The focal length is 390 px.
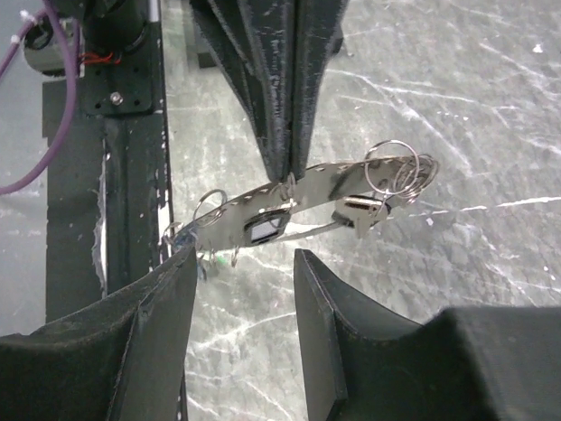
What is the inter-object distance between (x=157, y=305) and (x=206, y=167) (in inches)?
12.52

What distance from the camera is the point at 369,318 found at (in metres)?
0.078

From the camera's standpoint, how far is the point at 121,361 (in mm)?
67

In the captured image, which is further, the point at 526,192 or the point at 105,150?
the point at 526,192

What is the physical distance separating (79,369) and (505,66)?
53.2 centimetres

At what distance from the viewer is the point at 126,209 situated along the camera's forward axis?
37.7 cm

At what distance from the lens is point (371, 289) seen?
0.380 metres

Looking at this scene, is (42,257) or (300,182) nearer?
(300,182)

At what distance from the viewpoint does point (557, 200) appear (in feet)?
1.380

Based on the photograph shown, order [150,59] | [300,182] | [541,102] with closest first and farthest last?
[300,182], [150,59], [541,102]

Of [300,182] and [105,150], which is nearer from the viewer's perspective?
[300,182]

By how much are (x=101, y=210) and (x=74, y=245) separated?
0.133 ft

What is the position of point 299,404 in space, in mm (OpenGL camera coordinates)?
(16, -171, -348)

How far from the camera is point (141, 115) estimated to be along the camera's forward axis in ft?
1.328

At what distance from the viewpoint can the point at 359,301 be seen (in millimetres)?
92

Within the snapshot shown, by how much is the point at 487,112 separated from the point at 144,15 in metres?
0.393

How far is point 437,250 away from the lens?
39.5 centimetres

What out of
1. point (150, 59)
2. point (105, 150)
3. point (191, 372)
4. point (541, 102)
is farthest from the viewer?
point (541, 102)

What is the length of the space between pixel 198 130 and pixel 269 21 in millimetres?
307

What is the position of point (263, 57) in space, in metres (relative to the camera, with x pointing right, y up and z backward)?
(-0.005, 0.047, -0.120)

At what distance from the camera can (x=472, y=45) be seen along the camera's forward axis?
464 mm

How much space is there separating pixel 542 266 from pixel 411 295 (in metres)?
0.139

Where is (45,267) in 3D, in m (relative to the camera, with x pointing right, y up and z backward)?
(-0.221, -0.054, -0.355)
